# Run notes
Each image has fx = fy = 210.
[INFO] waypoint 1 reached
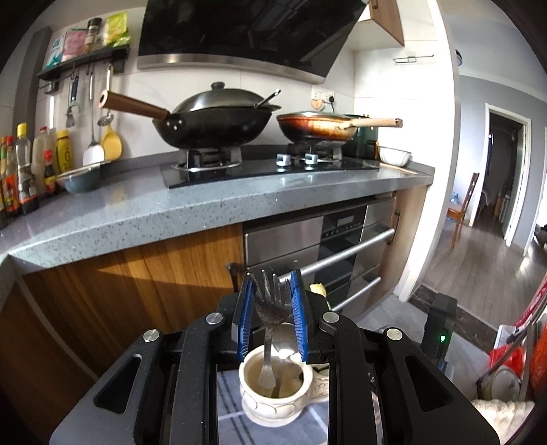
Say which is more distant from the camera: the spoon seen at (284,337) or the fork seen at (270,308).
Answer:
the spoon
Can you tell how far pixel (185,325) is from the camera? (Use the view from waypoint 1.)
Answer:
38.6 cm
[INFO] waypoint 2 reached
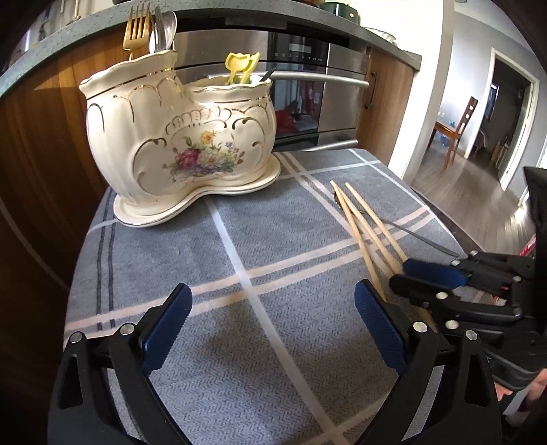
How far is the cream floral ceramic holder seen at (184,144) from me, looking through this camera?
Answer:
14.2 cm
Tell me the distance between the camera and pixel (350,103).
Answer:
56.8 cm
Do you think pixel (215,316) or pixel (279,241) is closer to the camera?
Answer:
pixel (215,316)
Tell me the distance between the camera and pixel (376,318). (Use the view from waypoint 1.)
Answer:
101.6 cm
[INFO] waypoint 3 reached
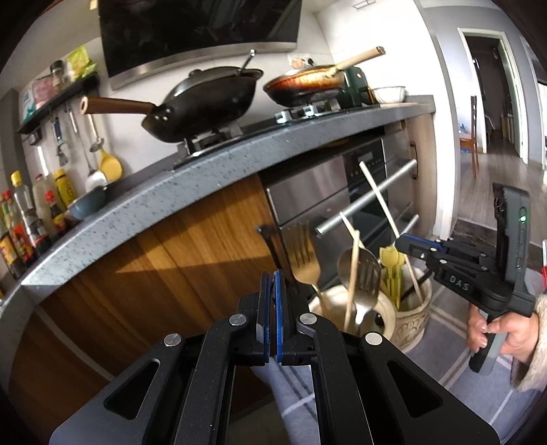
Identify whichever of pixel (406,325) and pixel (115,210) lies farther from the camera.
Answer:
pixel (115,210)
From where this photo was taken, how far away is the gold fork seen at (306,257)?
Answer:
18.8 cm
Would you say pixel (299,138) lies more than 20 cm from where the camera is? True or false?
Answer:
true
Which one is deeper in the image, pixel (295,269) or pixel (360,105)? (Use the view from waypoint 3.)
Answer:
pixel (360,105)
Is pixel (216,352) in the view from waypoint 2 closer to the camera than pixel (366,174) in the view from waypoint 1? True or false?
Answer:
true
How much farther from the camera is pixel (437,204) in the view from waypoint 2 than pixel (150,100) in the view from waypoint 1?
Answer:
51.7 cm
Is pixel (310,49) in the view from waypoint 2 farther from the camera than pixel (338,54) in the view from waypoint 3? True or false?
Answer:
false
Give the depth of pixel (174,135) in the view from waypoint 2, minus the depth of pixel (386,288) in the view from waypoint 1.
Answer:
-89.8 cm
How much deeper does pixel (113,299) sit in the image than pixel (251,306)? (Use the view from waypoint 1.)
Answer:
18.0 cm
